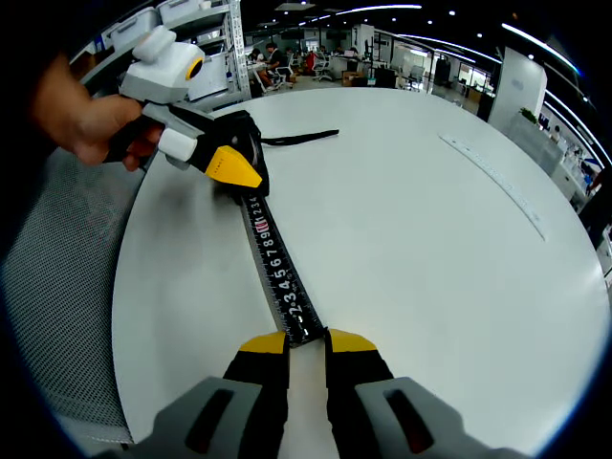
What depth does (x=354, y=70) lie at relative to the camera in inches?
129.19

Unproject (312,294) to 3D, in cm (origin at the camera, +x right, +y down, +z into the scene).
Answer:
(0.2, 4.1, 14.2)

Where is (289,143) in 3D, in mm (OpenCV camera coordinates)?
(-30, -139, 277)

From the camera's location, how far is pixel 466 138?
0.335 m

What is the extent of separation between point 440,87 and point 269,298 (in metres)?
6.072

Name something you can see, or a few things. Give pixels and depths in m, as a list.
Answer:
- blade (277, 267): 0.140 m

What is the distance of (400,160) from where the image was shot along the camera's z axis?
24.8cm

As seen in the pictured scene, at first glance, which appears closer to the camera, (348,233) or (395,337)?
(395,337)

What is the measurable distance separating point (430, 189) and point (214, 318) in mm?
261

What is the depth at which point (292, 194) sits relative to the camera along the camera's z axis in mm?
207

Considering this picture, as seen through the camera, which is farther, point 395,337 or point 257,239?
point 257,239

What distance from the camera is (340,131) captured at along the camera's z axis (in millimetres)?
304

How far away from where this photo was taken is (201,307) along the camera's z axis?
136mm

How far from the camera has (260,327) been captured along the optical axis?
128 mm

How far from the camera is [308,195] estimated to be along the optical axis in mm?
205

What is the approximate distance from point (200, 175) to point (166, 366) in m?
0.240

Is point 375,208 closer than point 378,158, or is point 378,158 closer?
point 375,208

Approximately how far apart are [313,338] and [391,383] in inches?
2.50
